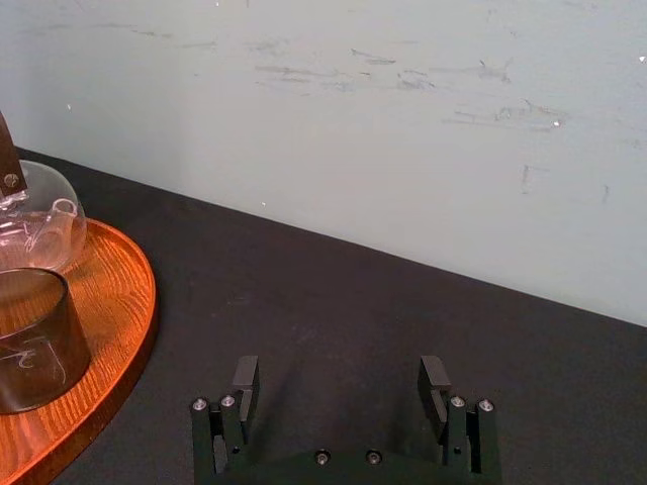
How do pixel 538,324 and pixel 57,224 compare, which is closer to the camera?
pixel 57,224
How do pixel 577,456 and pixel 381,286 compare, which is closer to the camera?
pixel 577,456
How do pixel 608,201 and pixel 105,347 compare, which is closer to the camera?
pixel 105,347
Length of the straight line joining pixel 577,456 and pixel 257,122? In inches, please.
15.1 inches
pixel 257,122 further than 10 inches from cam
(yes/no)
yes
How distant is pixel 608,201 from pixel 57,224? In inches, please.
16.8 inches
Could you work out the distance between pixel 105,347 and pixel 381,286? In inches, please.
8.8 inches
